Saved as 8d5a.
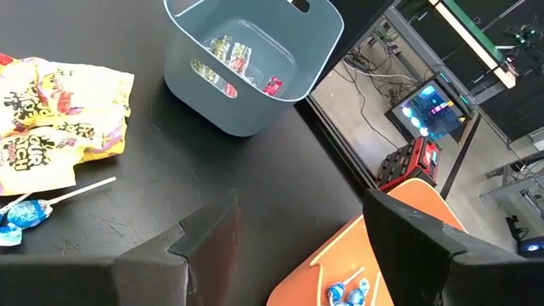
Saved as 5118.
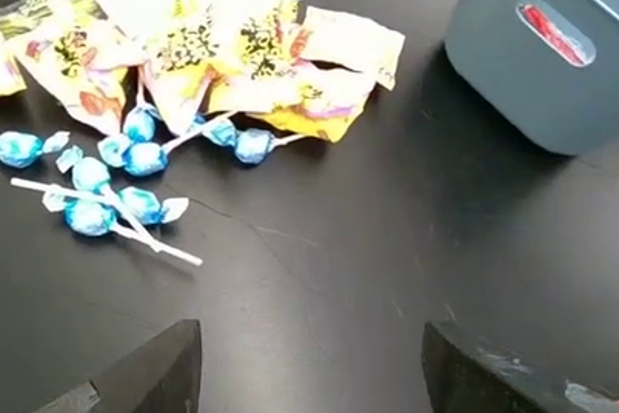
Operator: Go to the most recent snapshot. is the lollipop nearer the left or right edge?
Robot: Left.
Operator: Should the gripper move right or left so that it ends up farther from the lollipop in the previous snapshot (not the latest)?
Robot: Right.
